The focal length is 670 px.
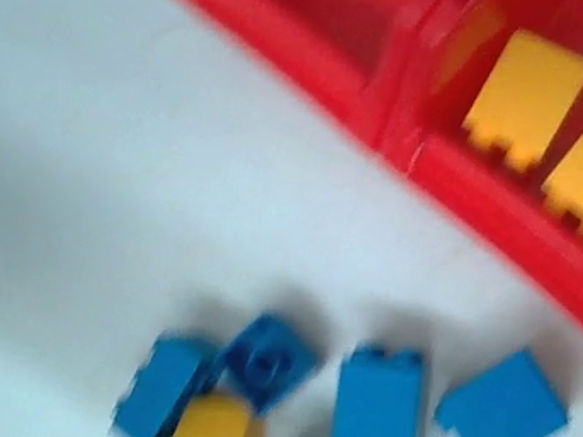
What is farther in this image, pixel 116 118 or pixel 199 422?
pixel 116 118

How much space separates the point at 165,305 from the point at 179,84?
10.6 cm

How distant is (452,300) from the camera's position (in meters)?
0.27

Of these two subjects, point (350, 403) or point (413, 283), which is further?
point (413, 283)

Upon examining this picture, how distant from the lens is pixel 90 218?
1.115 ft

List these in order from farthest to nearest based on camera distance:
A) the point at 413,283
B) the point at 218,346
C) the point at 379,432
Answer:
the point at 218,346
the point at 413,283
the point at 379,432

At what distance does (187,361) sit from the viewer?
0.907ft

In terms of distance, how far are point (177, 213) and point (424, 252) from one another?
0.12m

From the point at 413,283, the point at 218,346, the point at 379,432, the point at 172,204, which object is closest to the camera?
the point at 379,432

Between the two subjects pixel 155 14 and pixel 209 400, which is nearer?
pixel 209 400

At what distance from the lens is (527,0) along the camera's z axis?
0.24 meters

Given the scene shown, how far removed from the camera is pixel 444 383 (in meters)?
0.27

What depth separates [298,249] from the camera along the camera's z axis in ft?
0.99

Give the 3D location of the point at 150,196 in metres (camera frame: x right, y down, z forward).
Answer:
(-0.067, -0.010, 0.330)

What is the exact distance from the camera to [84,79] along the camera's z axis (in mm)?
353

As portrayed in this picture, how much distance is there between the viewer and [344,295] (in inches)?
11.43

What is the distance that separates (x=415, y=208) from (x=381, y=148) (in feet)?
0.14

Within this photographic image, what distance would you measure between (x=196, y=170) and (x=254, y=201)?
0.110 ft

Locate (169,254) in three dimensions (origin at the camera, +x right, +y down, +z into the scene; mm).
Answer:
(-57, 17, 322)

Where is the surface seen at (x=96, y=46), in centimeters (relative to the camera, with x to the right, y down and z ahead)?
(-9.7, -8.5, 35.3)

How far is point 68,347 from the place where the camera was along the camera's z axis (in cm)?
33.4

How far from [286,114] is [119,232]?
99 mm

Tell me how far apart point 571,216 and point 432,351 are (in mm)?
80
